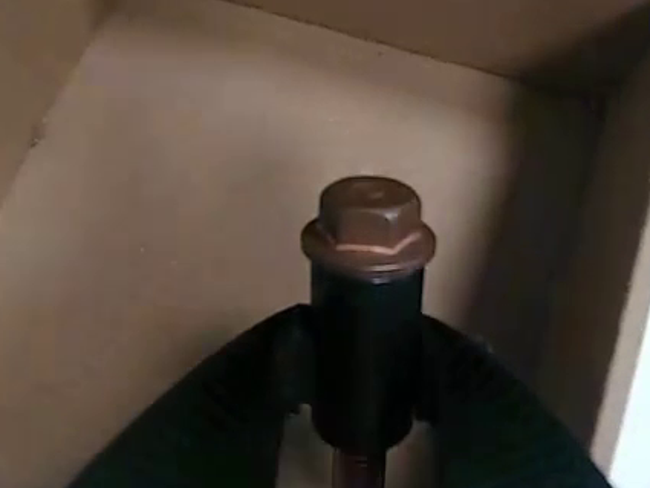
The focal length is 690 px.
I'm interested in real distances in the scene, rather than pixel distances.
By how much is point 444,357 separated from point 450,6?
0.086 meters

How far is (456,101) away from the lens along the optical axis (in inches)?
7.14

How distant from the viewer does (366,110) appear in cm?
18.4

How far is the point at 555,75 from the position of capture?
17.3cm

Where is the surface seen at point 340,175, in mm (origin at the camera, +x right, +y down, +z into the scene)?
(4, -18, 180)

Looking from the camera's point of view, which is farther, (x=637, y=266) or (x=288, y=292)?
(x=288, y=292)

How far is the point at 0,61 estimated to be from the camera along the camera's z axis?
0.599 feet

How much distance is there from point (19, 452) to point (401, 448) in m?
0.089

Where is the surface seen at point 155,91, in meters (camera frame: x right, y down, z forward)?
(-0.047, -0.042, 0.195)

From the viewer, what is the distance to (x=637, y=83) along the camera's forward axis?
15.6cm

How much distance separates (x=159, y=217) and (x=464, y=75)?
0.089m

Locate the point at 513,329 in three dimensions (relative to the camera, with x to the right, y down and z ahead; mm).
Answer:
(45, 21, 162)

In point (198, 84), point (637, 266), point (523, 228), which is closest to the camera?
point (637, 266)

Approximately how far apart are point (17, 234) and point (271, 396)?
0.353 feet

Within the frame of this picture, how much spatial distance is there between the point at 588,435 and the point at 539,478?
32 mm

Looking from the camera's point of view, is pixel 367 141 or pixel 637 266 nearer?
pixel 637 266

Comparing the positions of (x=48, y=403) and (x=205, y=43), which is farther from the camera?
(x=205, y=43)

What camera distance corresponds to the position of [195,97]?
193mm

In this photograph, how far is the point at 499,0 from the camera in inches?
6.04

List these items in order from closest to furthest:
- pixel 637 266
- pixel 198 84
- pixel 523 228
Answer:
pixel 637 266, pixel 523 228, pixel 198 84

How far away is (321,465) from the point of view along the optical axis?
0.524ft

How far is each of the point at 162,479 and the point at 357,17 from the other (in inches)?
5.09

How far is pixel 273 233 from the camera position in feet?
0.583
